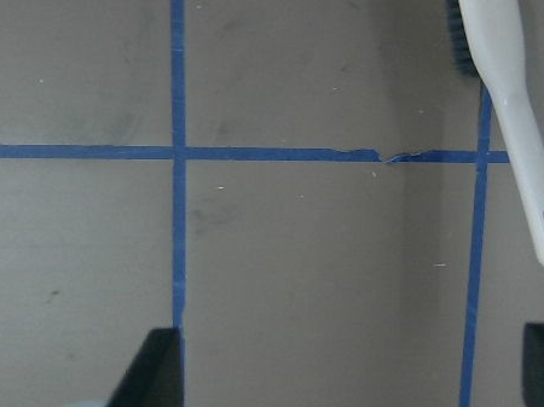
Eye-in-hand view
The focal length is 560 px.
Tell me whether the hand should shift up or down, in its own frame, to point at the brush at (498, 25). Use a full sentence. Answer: For pointing at the brush at (498, 25), the required vertical shift in gripper coordinates is up.
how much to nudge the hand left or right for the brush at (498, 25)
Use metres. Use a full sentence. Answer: The off-center distance of the brush at (498, 25) from the gripper centerline is 0.117 m right.
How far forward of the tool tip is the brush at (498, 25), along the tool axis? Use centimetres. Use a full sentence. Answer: The approach-axis offset between the TCP and the brush at (498, 25) is 23.0 cm.
